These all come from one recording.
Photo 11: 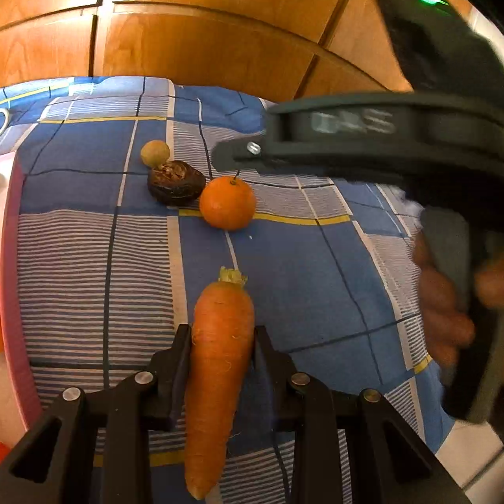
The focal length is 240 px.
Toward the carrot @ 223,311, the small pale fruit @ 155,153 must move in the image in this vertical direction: down.
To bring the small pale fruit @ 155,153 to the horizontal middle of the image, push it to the right.
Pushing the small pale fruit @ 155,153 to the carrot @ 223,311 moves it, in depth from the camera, closer
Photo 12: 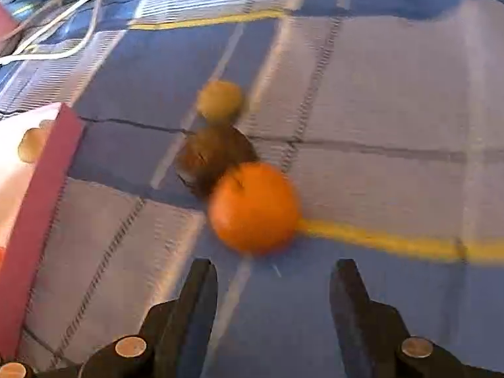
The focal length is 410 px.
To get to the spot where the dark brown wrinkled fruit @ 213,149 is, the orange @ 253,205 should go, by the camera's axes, 2.2cm left, 2.5cm up and 3.7cm forward.
